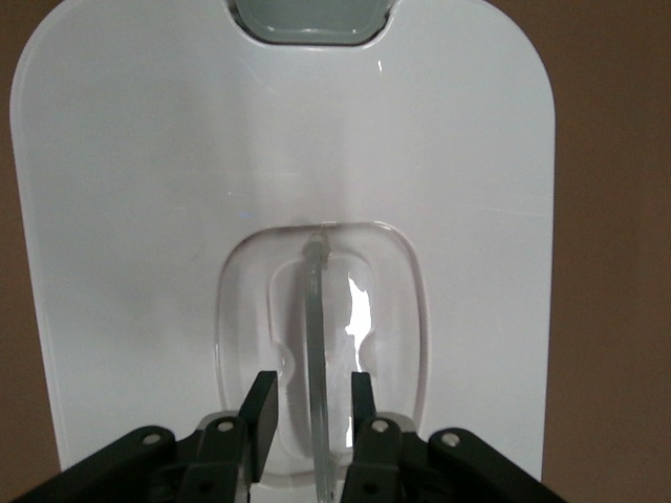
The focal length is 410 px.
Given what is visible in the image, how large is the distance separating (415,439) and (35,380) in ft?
1.012

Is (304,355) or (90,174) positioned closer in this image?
(90,174)

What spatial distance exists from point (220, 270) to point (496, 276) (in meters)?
0.130

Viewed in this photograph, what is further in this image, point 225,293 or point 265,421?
point 225,293

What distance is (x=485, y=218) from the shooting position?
0.629ft

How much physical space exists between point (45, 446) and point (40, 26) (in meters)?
0.298

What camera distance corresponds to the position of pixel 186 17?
0.153 metres

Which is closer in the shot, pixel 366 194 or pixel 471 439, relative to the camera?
pixel 471 439

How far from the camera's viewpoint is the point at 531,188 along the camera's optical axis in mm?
192

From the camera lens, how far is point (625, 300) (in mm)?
397

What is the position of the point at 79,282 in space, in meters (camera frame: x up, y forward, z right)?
(-0.011, 0.166, -0.107)

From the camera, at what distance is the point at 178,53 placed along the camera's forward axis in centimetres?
15.5

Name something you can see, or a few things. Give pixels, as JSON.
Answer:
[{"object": "clear handle", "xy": [315, 314]}]

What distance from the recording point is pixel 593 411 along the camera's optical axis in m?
0.408

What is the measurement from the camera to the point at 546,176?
0.193m

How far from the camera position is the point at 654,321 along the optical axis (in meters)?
0.408

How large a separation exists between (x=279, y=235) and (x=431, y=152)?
3.02 inches

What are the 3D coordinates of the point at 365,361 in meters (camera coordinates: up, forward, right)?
(-0.051, 0.196, 0.013)
